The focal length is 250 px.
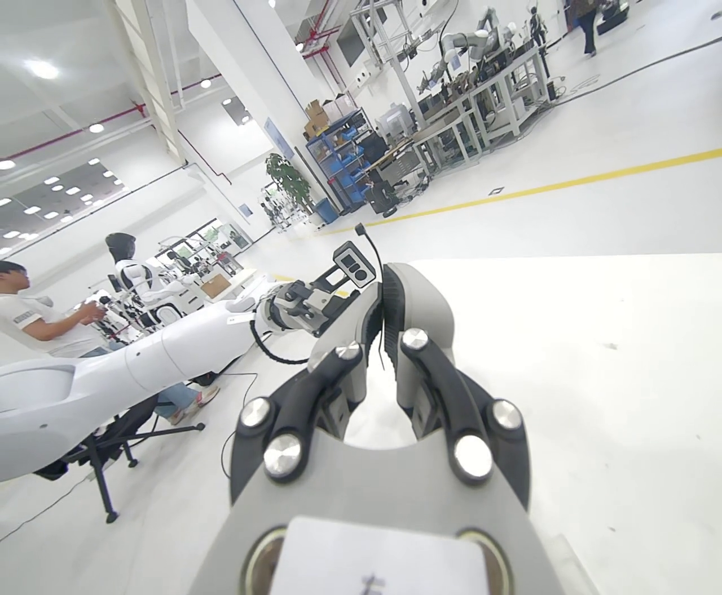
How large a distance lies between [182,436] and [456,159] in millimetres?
4495

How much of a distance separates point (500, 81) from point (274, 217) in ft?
17.506

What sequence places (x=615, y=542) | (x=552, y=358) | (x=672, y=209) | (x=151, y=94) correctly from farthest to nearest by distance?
(x=151, y=94), (x=672, y=209), (x=552, y=358), (x=615, y=542)

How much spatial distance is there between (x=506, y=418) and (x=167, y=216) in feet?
24.631

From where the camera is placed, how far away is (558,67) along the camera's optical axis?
13.377 feet

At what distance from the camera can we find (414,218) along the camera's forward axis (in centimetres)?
310.0

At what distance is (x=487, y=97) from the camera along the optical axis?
10.690 ft

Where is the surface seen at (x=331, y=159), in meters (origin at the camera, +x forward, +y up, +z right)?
(4.624, 2.188, -0.944)

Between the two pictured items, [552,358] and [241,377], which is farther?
[241,377]

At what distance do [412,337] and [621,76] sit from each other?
4.592 metres

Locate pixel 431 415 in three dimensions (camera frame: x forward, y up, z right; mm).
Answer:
(74, -40, 14)

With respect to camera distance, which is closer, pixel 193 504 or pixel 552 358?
pixel 552 358

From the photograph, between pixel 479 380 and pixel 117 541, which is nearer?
pixel 479 380

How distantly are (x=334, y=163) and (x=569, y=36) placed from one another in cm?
443.7

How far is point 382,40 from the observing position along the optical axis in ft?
10.978

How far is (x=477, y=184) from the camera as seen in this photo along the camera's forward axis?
9.252 ft

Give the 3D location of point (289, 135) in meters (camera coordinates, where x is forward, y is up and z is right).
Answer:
(4.485, 2.555, -1.663)

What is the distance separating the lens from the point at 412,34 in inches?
138.73

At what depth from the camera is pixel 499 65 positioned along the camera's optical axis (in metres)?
3.065

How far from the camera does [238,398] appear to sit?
2.115 metres

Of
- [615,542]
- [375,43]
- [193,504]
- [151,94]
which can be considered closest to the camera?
[615,542]

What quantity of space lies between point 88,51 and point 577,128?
22.350ft

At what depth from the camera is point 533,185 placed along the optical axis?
2140mm
